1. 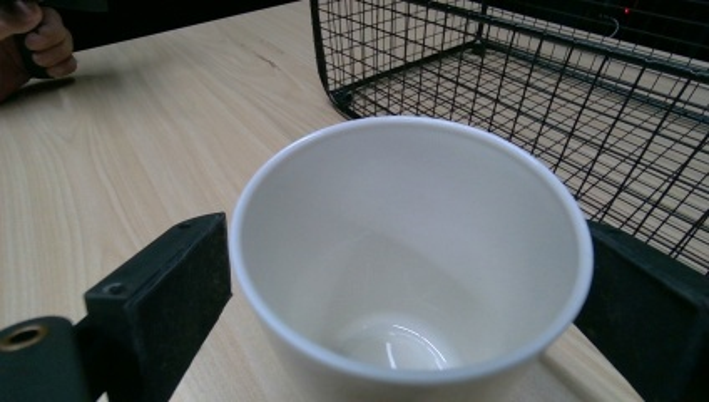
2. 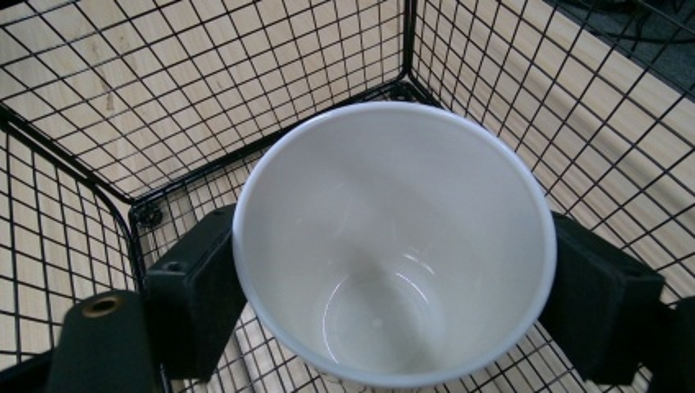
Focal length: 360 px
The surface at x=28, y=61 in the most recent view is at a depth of 12.1 inches.
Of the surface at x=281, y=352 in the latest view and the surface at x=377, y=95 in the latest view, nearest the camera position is the surface at x=281, y=352 in the latest view.
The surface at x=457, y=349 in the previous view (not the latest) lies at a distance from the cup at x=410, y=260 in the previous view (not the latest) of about 1.7 inches.
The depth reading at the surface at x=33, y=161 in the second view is 7.2 inches.
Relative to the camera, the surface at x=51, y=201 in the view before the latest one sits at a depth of 9.3 inches.
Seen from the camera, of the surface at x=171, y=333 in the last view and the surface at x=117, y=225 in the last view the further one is the surface at x=117, y=225 in the last view.
